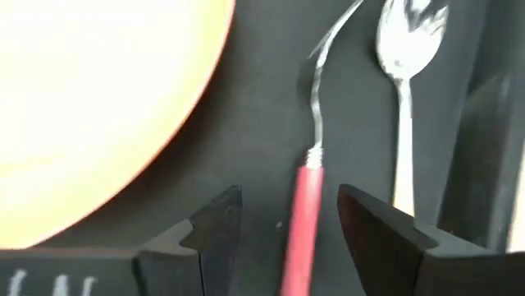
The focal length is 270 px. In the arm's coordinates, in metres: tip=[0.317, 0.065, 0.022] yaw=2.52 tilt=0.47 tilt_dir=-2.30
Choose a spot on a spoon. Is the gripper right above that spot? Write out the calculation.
Spoon: at (401, 67)
Going straight down, the gripper lands at: (280, 190)
Gap right in the picture ≈ 0.067 m
Gap up in the picture ≈ 0.068 m
Picture right, in the arm's axes = (cos(yaw), sin(yaw)) = (cos(2.52), sin(2.52)) = (-0.813, 0.582)
Picture up, in the arm's axes = (-sin(yaw), cos(yaw)) = (-0.582, -0.813)
Move = gap right × picture right + gap up × picture up = 0.067 × (-0.813, 0.582) + 0.068 × (-0.582, -0.813) = (-0.094, -0.016) m
New position = tip + move = (0.317, 0.065) + (-0.094, -0.016) = (0.223, 0.049) m
Distance to move = √((-0.094)² + (-0.016)²) = 0.095 m
Lined up (within 0.02 m)? 0.095 ≥ 0.02, so no
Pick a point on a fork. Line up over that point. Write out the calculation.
Fork: at (305, 205)
Going straight down, the gripper lands at: (280, 190)
Gap right in the picture ≈ 0.011 m
Gap up in the picture ≈ -0.007 m
Picture right, in the arm's axes = (cos(yaw), sin(yaw)) = (cos(2.52), sin(2.52)) = (-0.813, 0.582)
Picture up, in the arm's axes = (-sin(yaw), cos(yaw)) = (-0.582, -0.813)
Move = gap right × picture right + gap up × picture up = 0.011 × (-0.813, 0.582) + (-0.007) × (-0.582, -0.813) = (-0.005, 0.012) m
New position = tip + move = (0.317, 0.065) + (-0.005, 0.012) = (0.312, 0.077) m
Distance to move = √((-0.005)² + 0.012²) = 0.013 m
Already lined up (within 0.02 m)? 0.013 < 0.02, so yes
